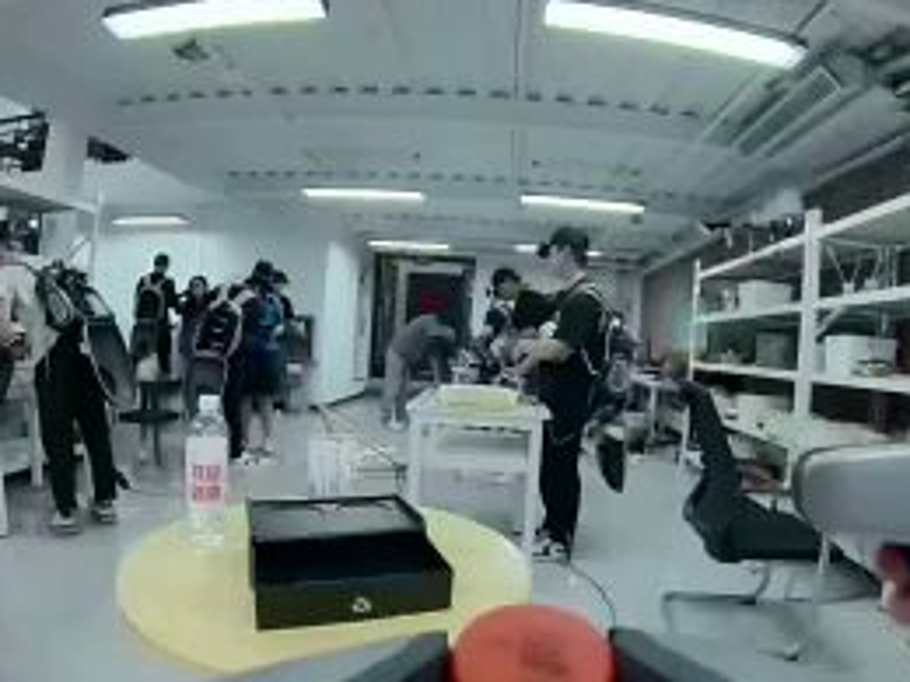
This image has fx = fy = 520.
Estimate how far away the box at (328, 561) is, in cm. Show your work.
Physical size: about 25.6 cm
Edge pixels: (249, 565), (442, 557)
Apparent size = sqrt((442 - 249)^2 + (565 - 557)^2) = 193 px
Distance = focal length * physical size / apparent size = 520 * 25.6 / 193 = 69.0 cm
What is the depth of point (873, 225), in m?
2.505
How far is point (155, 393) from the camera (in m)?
3.481
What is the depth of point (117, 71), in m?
2.870
